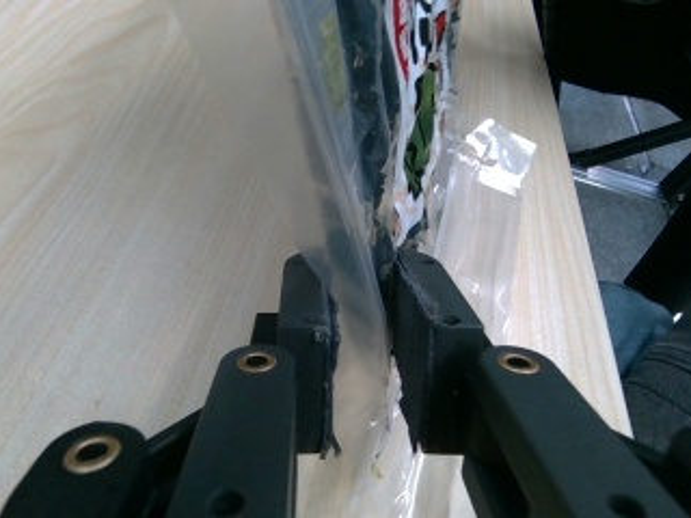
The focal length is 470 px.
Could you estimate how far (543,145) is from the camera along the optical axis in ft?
0.853

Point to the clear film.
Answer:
(335, 162)

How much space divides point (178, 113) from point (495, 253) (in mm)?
154

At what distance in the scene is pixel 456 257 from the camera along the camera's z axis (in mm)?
196

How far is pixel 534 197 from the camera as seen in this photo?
232 millimetres

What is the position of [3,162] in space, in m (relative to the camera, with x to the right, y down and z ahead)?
(-0.132, -0.037, 0.171)

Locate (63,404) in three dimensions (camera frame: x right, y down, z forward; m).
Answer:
(-0.080, 0.041, 0.128)

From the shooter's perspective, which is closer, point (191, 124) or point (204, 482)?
point (204, 482)

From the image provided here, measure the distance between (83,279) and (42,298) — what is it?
0.013 meters

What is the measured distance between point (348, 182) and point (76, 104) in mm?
172

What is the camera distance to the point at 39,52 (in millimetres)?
213

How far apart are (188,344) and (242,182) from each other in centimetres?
7.6

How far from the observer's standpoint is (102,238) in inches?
6.38

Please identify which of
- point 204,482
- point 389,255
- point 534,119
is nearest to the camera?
point 204,482

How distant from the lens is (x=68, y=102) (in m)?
0.198

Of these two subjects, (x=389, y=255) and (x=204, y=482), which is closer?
(x=204, y=482)

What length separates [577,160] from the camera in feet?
4.480

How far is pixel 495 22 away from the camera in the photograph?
340mm
